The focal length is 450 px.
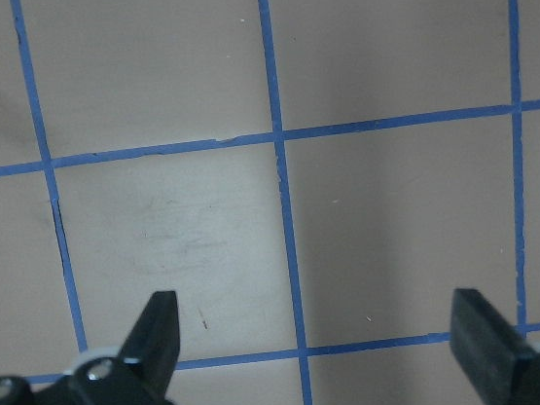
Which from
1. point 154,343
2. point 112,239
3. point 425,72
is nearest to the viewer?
point 154,343

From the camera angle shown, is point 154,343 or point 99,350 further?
point 99,350

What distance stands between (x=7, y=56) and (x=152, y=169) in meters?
0.18

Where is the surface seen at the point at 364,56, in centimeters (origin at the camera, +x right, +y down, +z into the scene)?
(9.3, -14.4, 44.0)

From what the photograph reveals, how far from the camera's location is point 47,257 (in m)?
0.47

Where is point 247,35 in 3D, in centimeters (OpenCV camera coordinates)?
(-2.2, -16.4, 43.9)

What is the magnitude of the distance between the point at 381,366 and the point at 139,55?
15.98 inches

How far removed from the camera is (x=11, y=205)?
467mm

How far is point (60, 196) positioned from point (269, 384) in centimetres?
29.4

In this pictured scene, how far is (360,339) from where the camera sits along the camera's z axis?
0.48 metres

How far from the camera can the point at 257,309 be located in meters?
0.48

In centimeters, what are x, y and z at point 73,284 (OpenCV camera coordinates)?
(-20.6, 8.6, 47.7)

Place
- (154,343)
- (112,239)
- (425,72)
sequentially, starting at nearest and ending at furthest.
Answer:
(154,343) → (425,72) → (112,239)

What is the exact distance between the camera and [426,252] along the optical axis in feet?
1.52

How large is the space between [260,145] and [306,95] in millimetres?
67

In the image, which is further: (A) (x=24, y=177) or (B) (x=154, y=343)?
(A) (x=24, y=177)

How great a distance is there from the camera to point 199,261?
47.1 cm

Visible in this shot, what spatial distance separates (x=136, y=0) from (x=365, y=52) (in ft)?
0.75

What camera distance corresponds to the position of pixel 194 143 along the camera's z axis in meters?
0.46

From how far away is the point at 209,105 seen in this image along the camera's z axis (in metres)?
0.45

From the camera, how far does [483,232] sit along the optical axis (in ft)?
1.51

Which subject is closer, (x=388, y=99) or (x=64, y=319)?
(x=388, y=99)

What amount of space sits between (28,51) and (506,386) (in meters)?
0.49
